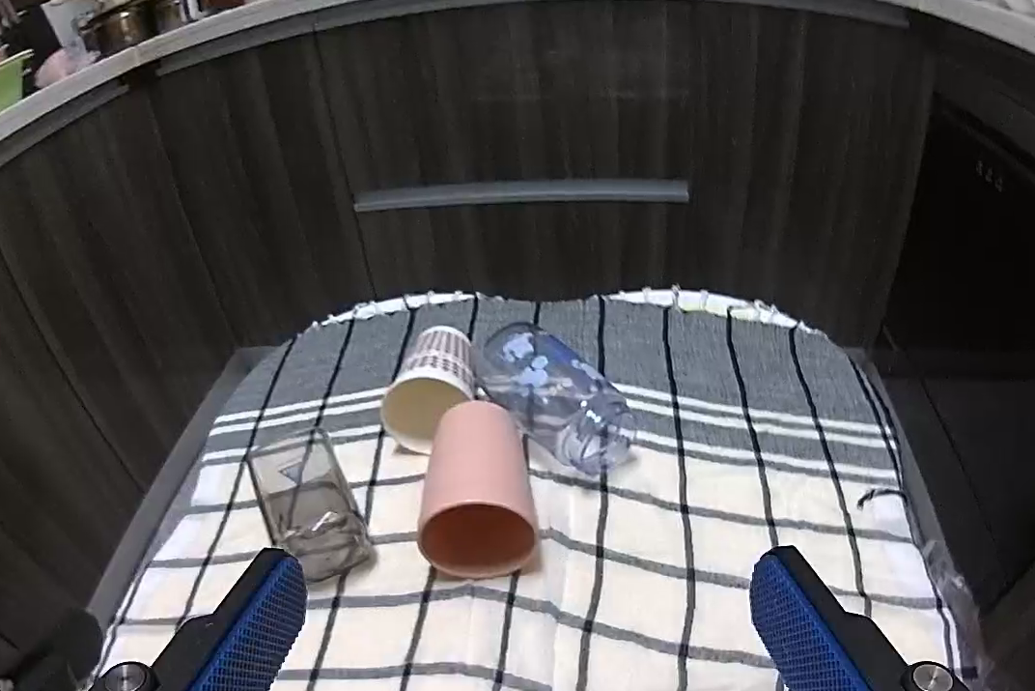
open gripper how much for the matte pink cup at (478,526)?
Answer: Around 6.3 centimeters
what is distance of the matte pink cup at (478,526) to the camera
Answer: Around 38.4 centimeters
